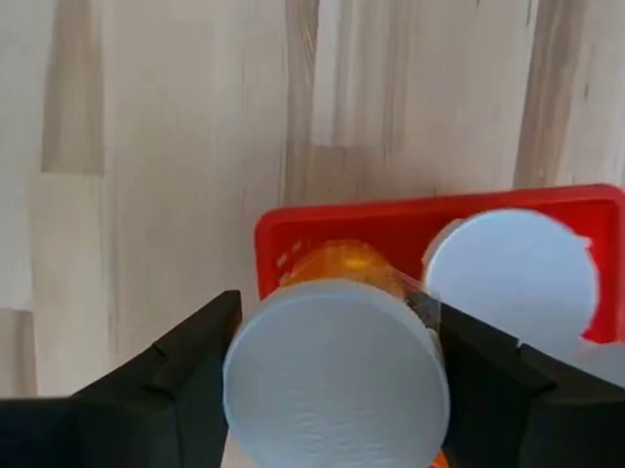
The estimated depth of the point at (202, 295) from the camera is 19.8cm.
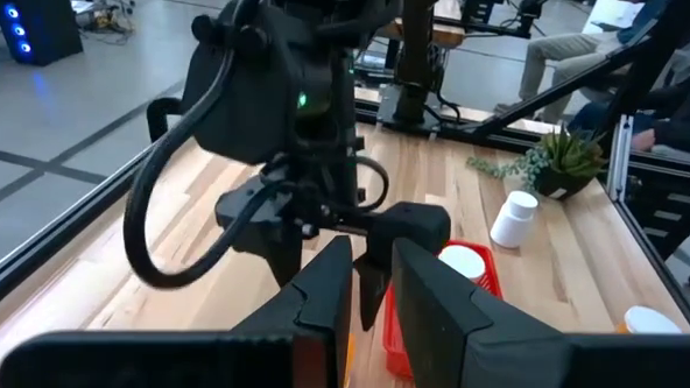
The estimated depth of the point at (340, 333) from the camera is 6.6cm.
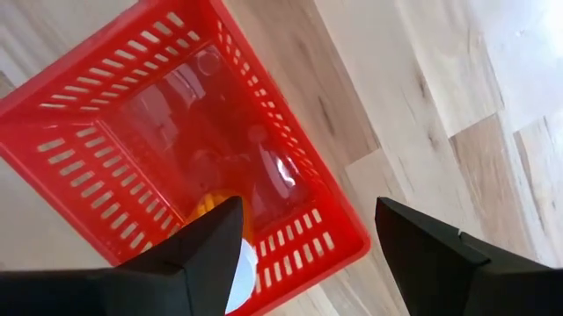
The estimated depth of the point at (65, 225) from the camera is 18.7cm.
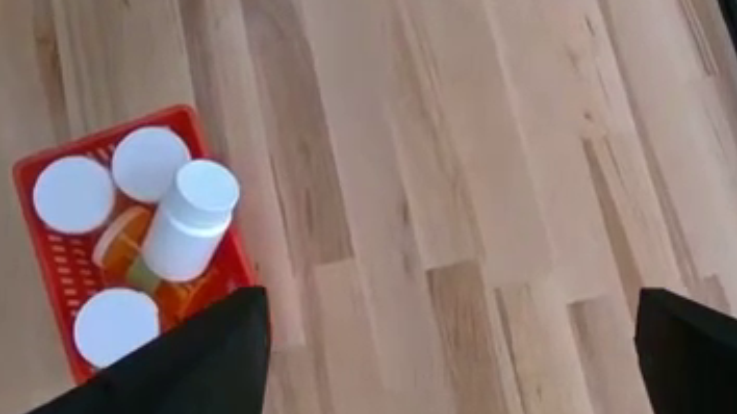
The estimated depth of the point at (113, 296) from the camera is 38.7cm.
